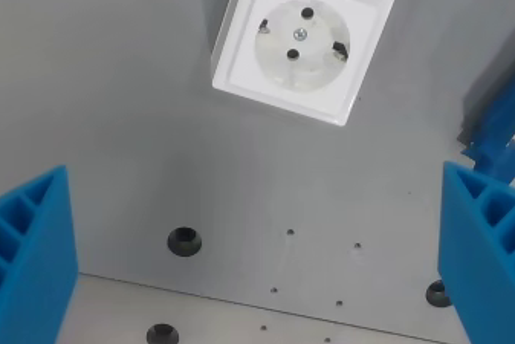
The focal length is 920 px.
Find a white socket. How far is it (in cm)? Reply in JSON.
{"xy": [307, 9], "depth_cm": 39.5}
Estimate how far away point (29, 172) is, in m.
0.46
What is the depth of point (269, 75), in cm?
39.1
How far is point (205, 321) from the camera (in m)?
0.50
